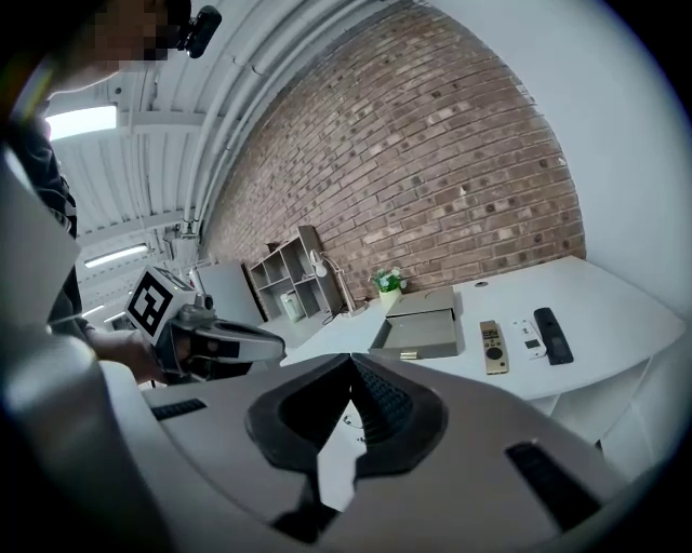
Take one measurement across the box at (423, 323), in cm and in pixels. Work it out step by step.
True size ≈ 23.9 cm
Endpoints: (379, 328), (453, 321)
Apparent size = √((453 - 379)² + (328 - 321)²) = 74 px
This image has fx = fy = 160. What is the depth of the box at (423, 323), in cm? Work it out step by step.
Depth = focal length · true size / apparent size = 160 · 23.9 / 74 = 51.7 cm
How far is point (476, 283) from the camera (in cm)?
61.9
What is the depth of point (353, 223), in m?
0.907
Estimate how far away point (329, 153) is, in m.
0.840
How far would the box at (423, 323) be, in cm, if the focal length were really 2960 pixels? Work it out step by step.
Depth = focal length · true size / apparent size = 2960 · 23.9 / 74 = 956.0 cm
